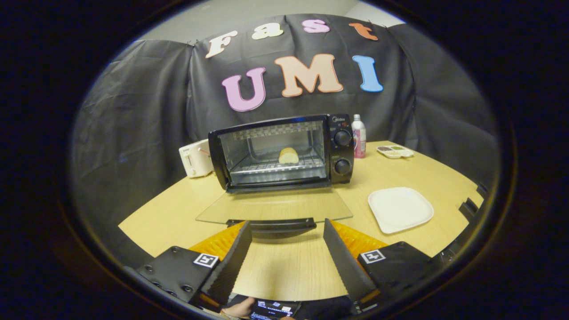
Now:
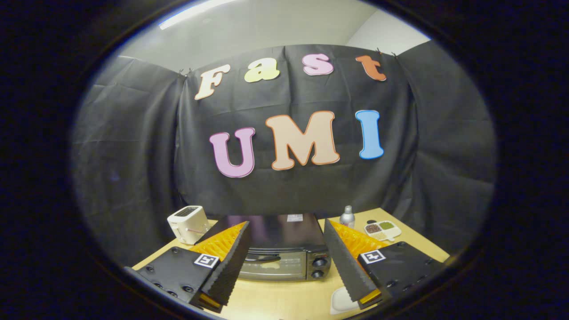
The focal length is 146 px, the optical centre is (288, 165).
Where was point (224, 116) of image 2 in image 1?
[235, 63]
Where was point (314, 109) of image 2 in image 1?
[315, 53]
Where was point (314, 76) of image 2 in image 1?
[314, 33]
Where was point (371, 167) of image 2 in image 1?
[374, 99]
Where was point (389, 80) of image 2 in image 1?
[380, 41]
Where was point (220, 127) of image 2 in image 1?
[232, 72]
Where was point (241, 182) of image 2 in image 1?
[252, 114]
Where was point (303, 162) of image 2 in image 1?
[310, 90]
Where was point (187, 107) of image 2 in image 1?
[198, 65]
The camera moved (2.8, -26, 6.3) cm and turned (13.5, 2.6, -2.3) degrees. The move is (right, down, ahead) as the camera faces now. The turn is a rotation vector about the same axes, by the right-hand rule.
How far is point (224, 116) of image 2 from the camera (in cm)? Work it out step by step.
Same point in image 1: (235, 63)
Lens distortion: too large to triangulate
Depth ≈ 73.9 cm
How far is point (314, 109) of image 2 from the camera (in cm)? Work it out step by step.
Same point in image 1: (315, 53)
Lens distortion: too large to triangulate
Depth ≈ 67.4 cm
